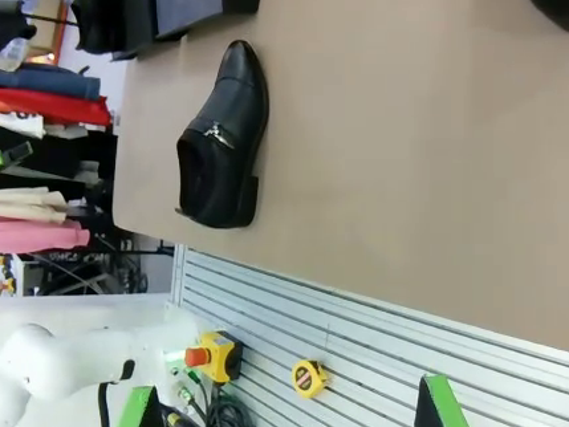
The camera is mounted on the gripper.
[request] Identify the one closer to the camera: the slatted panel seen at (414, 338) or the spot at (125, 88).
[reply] the slatted panel seen at (414, 338)
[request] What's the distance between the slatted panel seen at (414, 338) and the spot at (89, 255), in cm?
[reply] 334.5 cm
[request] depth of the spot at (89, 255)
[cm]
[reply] 350.5 cm
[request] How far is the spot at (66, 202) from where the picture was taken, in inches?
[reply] 73.2 in
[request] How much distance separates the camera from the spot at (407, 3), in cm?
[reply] 48.4 cm
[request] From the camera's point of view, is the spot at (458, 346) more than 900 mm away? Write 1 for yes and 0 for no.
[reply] 0
